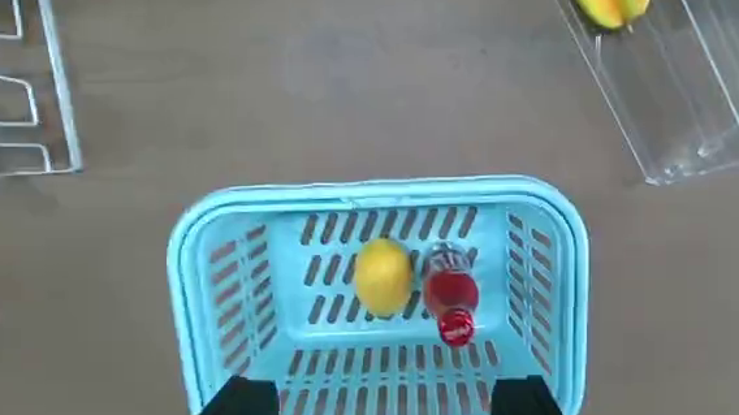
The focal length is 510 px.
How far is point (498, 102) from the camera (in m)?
0.533
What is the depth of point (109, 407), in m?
0.601
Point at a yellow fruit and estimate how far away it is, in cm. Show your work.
Location: (383, 263)
Opposite edges: (383, 238), (383, 316)
Size in the image = 316 − 238 = 78 px
Real size ≈ 8.2 cm
Distance = focal length × real size / size in the image = 510 × 8.2 / 78 = 53.6 cm
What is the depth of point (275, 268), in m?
0.553
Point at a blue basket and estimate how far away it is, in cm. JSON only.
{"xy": [262, 256], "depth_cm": 52.5}
